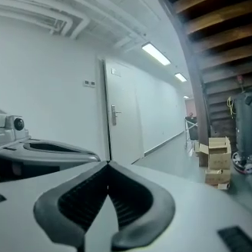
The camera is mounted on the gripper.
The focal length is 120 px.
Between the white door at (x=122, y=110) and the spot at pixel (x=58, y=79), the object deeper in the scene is the white door at (x=122, y=110).
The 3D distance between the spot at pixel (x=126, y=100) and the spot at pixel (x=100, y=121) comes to 0.71 meters.
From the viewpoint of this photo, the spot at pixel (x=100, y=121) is 1.73 meters away.
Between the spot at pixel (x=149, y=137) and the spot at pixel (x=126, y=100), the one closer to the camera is the spot at pixel (x=126, y=100).
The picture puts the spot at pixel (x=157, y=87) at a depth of 3.21 meters.
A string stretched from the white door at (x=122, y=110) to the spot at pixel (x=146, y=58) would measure 1.87 meters.
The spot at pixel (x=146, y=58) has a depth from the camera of 2.85 meters.
